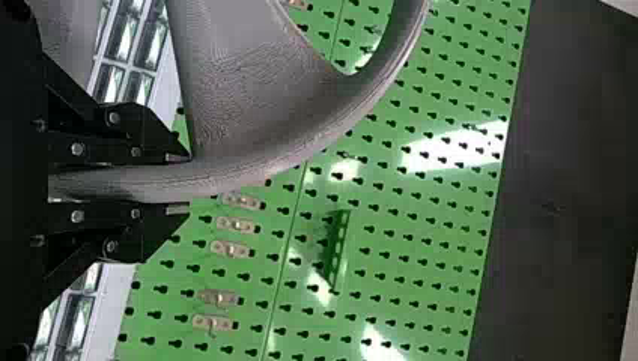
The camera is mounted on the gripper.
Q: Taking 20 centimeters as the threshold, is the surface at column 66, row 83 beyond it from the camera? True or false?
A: False
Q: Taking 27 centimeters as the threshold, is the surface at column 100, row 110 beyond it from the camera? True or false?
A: False
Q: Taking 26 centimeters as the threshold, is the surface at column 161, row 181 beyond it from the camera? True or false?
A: False
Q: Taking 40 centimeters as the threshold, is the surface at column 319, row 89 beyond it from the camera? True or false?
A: False
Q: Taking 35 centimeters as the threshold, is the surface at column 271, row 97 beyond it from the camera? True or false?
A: False
